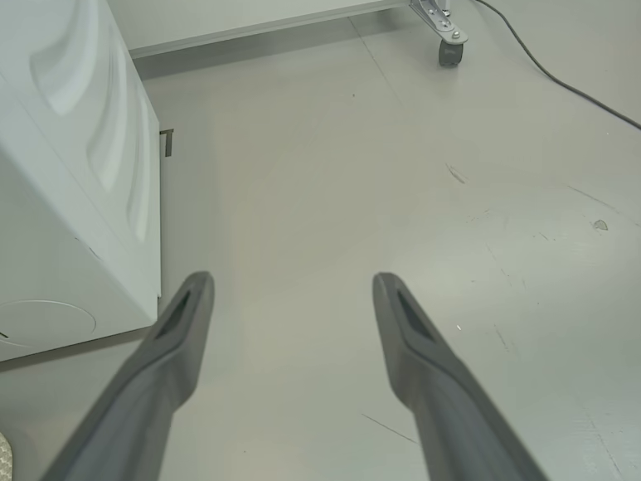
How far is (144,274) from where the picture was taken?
1.499ft

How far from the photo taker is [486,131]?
708 mm

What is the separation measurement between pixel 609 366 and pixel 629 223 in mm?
220

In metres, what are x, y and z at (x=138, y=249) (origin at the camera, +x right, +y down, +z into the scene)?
(-0.218, 0.009, 0.462)

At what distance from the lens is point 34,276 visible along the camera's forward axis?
34.1cm

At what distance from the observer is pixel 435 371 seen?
80mm

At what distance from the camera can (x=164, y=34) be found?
31.06 inches

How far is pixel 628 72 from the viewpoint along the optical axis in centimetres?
79.3

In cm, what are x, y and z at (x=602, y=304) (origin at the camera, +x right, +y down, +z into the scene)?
(32.3, 7.5, 49.5)

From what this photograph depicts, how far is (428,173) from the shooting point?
2.135ft

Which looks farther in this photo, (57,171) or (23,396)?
(23,396)

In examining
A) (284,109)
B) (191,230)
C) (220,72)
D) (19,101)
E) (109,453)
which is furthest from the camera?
(220,72)

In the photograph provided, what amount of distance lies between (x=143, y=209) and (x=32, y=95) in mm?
238

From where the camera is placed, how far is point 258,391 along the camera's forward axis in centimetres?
43.7

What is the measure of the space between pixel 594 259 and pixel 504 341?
0.173 metres

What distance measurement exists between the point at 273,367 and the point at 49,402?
0.883ft

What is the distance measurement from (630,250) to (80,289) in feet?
2.118

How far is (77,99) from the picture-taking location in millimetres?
393

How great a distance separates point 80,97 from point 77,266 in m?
0.179

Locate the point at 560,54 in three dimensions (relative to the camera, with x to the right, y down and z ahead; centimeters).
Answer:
(45.0, -35.1, 84.0)

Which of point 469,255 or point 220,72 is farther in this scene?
point 220,72

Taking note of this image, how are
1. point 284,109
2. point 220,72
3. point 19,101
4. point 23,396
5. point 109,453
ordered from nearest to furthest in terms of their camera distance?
point 109,453
point 19,101
point 23,396
point 284,109
point 220,72

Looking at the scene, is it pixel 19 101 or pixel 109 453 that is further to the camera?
pixel 19 101
